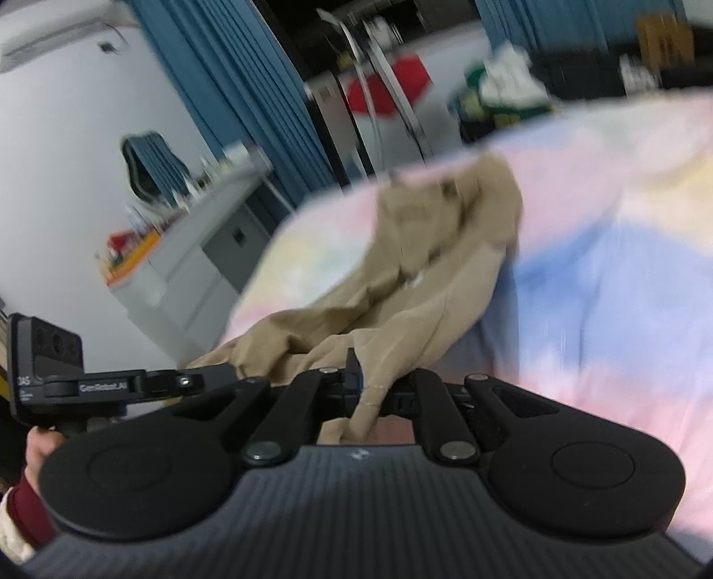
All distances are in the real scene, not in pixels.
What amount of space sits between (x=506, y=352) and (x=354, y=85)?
1367 mm

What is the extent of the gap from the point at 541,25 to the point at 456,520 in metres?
1.883

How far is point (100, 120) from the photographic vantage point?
1.213 m

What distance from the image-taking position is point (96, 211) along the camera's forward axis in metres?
1.200

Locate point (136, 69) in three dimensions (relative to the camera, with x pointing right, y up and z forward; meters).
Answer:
(-1.437, 1.325, 1.421)

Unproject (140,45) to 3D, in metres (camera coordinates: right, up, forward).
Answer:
(-1.493, 1.560, 1.421)

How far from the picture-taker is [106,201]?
1260mm

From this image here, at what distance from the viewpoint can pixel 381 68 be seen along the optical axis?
107.2 centimetres

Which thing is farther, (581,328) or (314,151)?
(314,151)

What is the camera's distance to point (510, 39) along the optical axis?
120.4cm

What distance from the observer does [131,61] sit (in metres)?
1.375

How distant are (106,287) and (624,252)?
5.879 feet

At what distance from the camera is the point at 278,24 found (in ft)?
5.279

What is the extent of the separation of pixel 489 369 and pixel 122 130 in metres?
2.025

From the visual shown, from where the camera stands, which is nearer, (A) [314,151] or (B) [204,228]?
(B) [204,228]

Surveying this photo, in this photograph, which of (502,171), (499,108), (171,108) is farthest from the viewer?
(171,108)

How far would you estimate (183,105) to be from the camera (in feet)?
5.938

